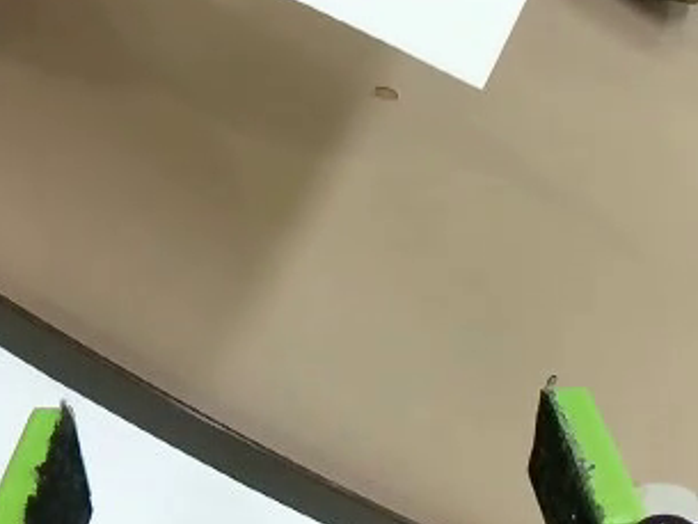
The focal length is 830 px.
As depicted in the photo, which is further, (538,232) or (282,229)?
(538,232)

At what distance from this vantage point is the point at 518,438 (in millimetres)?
457

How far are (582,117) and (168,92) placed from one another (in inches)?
11.02

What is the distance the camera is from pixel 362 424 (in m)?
0.431

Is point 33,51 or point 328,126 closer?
point 33,51

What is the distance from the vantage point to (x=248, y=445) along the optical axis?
381 mm

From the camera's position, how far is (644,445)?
483 millimetres

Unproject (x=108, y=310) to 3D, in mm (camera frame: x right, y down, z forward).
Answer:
(-121, 26, 407)

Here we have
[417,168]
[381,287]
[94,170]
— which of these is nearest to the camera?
[94,170]

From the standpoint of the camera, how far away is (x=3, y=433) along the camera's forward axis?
14.40 inches

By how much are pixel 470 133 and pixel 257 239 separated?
158 millimetres

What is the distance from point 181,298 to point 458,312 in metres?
0.156

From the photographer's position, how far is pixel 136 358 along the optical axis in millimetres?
404

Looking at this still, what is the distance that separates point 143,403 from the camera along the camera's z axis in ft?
1.240

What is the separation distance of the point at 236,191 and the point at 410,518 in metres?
0.197

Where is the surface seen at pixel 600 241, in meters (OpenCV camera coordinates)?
(0.163, -0.010, 0.520)

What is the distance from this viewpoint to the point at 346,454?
1.390 ft

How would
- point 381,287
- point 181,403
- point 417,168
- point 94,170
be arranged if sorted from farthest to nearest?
point 417,168, point 381,287, point 94,170, point 181,403

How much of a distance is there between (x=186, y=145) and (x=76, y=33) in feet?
0.312

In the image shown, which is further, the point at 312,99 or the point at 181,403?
the point at 312,99

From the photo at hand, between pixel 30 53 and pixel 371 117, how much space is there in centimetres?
20.5

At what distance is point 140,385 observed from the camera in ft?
1.221

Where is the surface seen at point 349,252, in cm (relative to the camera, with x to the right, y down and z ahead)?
(0.0, -0.5, 45.9)
